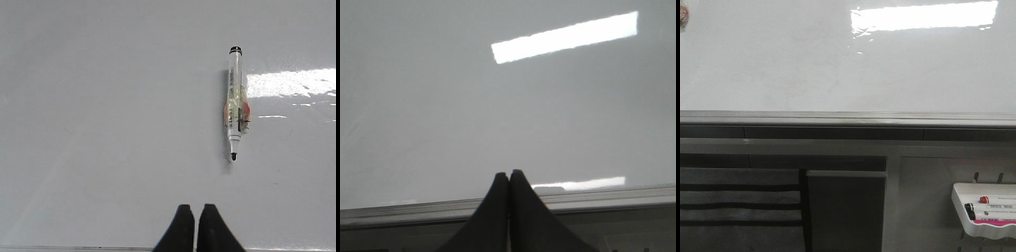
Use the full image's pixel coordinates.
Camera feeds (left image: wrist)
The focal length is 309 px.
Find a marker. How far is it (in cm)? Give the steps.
Pixel: (234, 104)
Opposite edges: (224, 104), (248, 104)
Size in pixels = 248 - 224 = 24 px
Actual size ~ 2.8 cm
Distance = focal length * actual size / size in pixels = 309 * 2.8 / 24 = 36.0 cm
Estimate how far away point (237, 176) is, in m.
0.336
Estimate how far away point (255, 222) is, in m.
0.318
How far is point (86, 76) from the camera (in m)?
0.399
